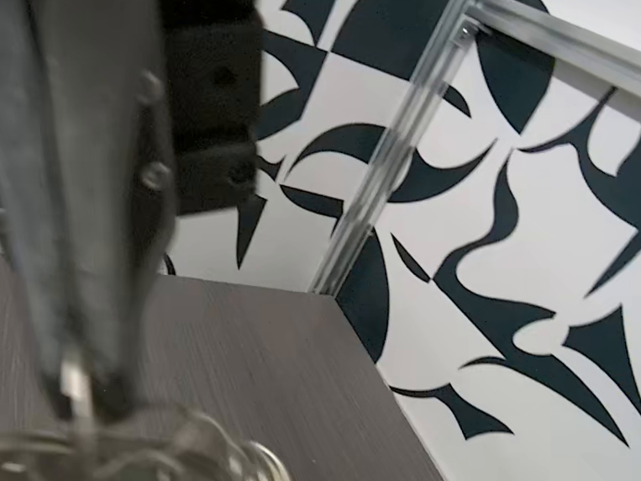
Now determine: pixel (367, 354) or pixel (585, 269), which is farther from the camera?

Pixel (367, 354)

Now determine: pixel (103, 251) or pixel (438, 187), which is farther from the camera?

Pixel (438, 187)

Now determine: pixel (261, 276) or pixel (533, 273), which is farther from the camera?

Pixel (261, 276)

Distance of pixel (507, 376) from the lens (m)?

0.628 m

